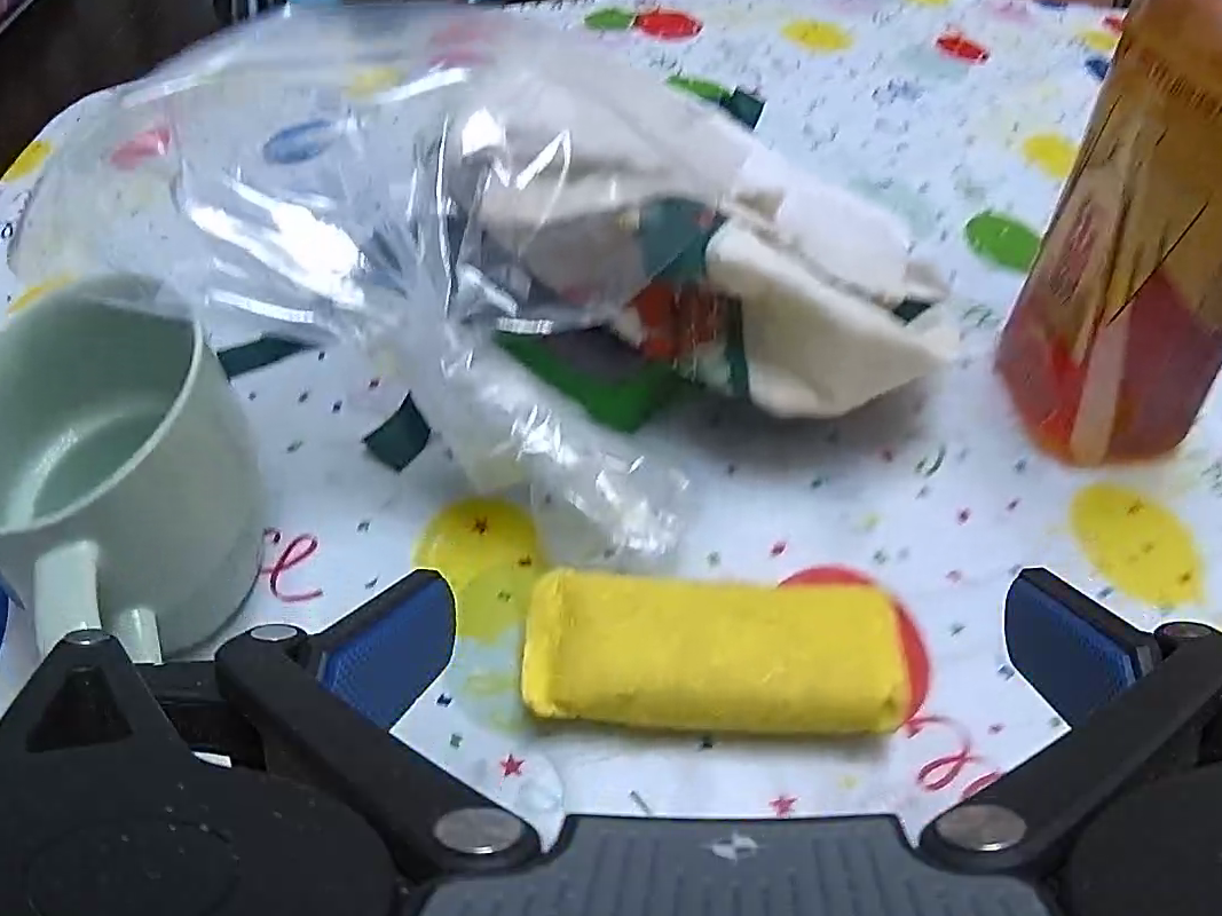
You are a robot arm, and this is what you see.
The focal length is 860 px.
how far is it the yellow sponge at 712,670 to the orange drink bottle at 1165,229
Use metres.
0.165 metres
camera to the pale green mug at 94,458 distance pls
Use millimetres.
208 millimetres
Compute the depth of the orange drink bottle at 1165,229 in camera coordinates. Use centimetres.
21.2 centimetres
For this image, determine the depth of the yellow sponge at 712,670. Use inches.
7.5 inches
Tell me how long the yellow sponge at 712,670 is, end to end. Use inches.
3.6 inches
